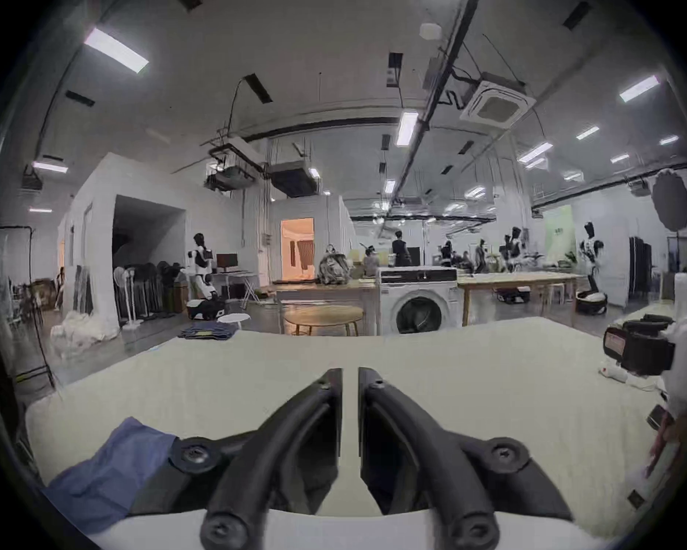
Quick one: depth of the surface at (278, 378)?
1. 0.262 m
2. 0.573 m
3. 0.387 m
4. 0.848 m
2
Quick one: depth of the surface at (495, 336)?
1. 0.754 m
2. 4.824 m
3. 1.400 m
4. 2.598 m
1
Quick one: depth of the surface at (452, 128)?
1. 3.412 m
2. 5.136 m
2
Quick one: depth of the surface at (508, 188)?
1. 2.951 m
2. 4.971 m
2
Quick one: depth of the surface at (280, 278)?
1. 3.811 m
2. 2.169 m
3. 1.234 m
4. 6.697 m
4
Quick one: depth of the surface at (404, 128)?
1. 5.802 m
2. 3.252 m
2
